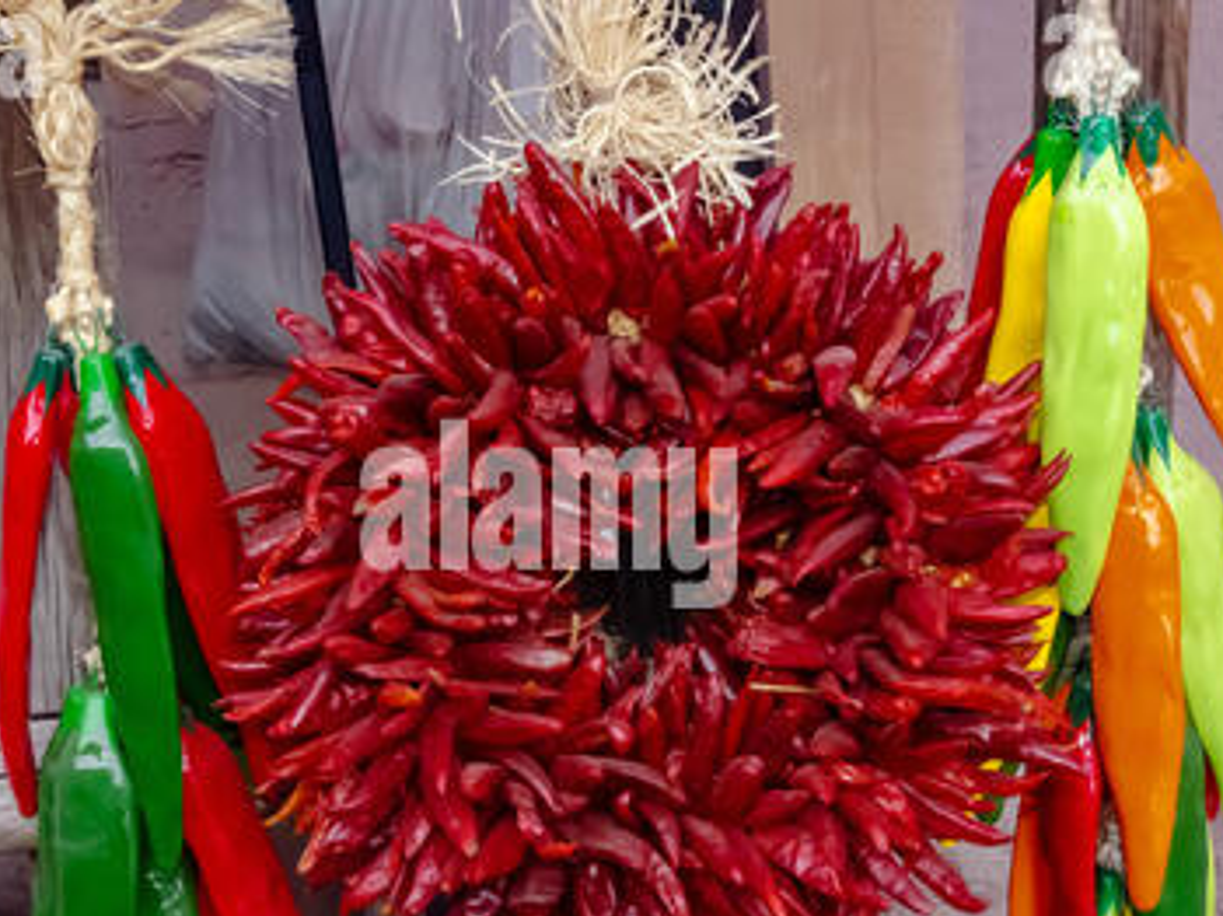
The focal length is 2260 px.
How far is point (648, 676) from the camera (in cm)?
95.4
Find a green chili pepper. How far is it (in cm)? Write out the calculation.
Location: (131, 596)
Opposite edges: (92, 354), (169, 865)
Size in the image = √((169 − 92)² + (865 − 354)²) = 517 px
Actual size ≈ 22.5 cm
Depth = focal length × actual size ÷ size in the image = 2260 × 22.5 ÷ 517 = 98.4 cm
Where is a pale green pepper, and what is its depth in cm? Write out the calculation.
Location: (1091, 347)
Opposite edges: (1081, 613), (1102, 117)
Size in the image = √((1102 − 1081)² + (613 − 117)²) = 496 px
Actual size ≈ 21.3 cm
Depth = focal length × actual size ÷ size in the image = 2260 × 21.3 ÷ 496 = 97.1 cm
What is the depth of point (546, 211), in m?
0.93
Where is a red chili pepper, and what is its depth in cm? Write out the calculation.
Location: (22, 557)
Opposite edges: (19, 809), (43, 347)
Size in the image = √((43 − 19)² + (809 − 347)²) = 463 px
Actual size ≈ 20.2 cm
Depth = focal length × actual size ÷ size in the image = 2260 × 20.2 ÷ 463 = 98.6 cm
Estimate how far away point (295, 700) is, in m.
0.93
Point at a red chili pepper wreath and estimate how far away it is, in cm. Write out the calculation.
Location: (711, 707)
Opposite edges: (263, 791), (1032, 400)
Size in the image = √((1032 − 263)² + (791 − 400)²) = 863 px
Actual size ≈ 35.1 cm
Depth = focal length × actual size ÷ size in the image = 2260 × 35.1 ÷ 863 = 91.9 cm
